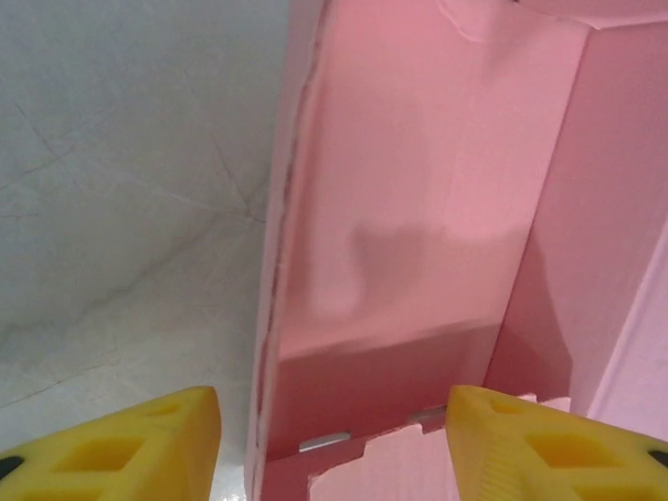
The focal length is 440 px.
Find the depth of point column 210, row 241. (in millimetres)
131 millimetres
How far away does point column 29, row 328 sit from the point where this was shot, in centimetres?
11.1 centimetres
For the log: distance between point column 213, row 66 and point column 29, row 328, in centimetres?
8.9 centimetres
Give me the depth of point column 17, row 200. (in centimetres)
10.9 centimetres
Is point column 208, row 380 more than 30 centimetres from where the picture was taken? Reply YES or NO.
NO
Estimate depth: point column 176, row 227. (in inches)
5.0 inches
